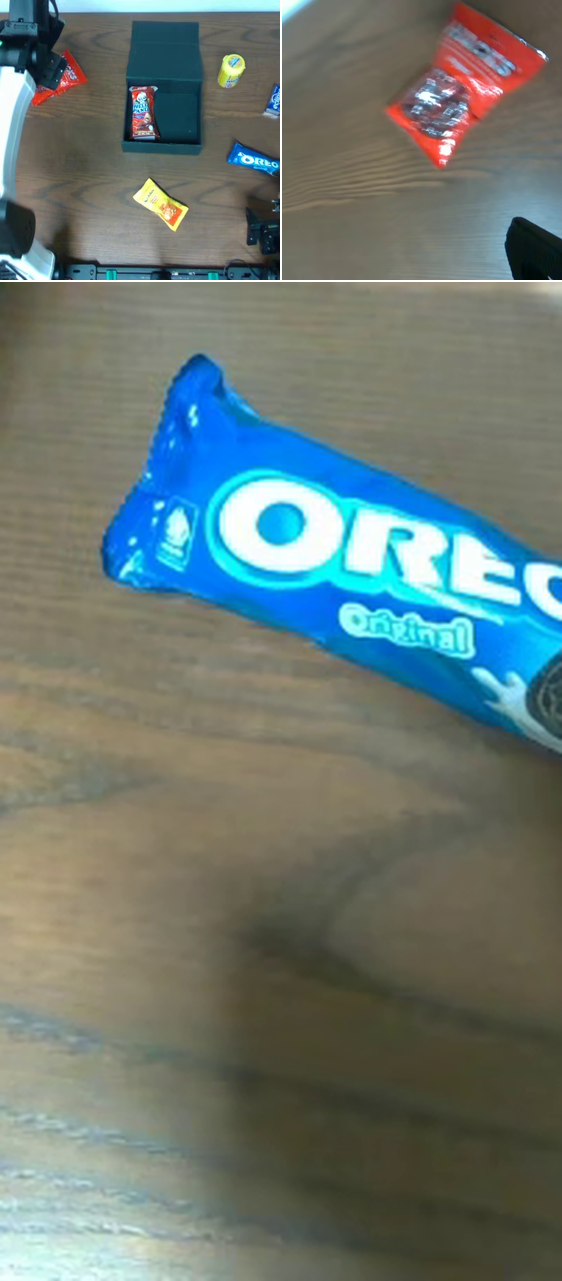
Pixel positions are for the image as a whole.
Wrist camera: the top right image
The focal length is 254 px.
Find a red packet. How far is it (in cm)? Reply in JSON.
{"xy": [464, 81], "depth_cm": 27.8}
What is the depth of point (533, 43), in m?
0.267
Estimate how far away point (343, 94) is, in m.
0.396
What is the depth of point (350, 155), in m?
0.396
